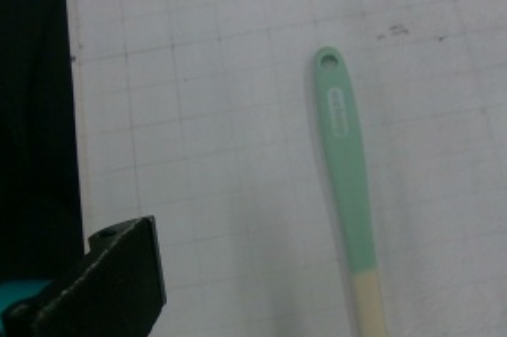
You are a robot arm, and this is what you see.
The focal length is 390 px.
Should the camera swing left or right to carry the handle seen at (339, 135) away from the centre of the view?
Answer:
Left.
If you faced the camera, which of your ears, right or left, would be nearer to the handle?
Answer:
Left.
